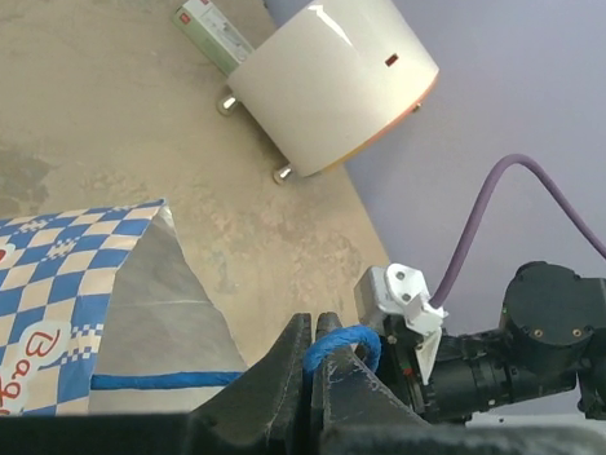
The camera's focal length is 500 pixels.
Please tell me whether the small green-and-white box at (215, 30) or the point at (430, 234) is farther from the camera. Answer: The more distant is the point at (430, 234).
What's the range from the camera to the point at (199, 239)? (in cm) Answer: Close to 61.2 cm.
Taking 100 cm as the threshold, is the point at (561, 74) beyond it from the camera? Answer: no
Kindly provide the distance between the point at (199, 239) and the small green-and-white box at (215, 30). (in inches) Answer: About 12.1 in apart.
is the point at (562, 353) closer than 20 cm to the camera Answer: no
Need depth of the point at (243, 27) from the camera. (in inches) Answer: It's about 32.7 in away.
